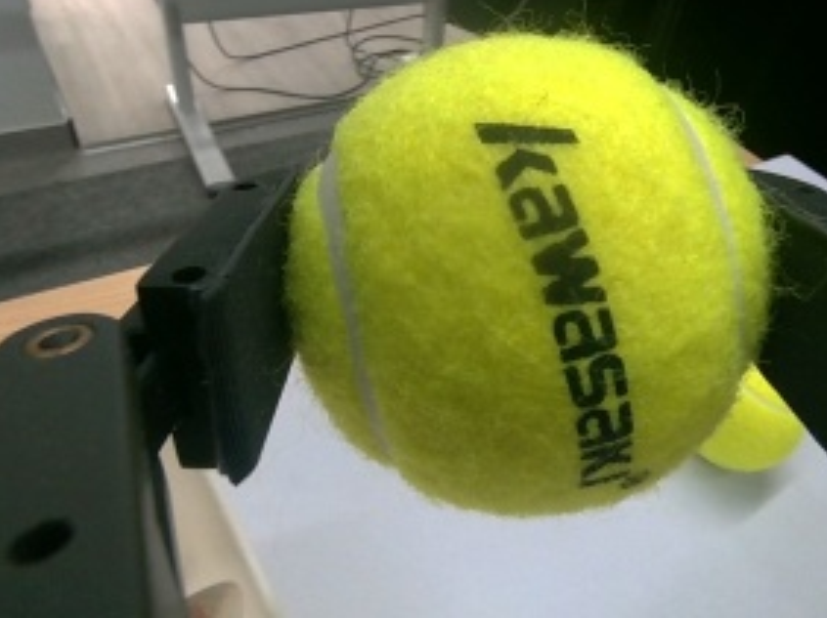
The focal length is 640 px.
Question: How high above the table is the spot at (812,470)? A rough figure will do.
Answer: roughly 0 cm

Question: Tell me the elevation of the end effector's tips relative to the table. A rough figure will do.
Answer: roughly 23 cm

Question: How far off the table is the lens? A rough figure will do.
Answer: roughly 30 cm

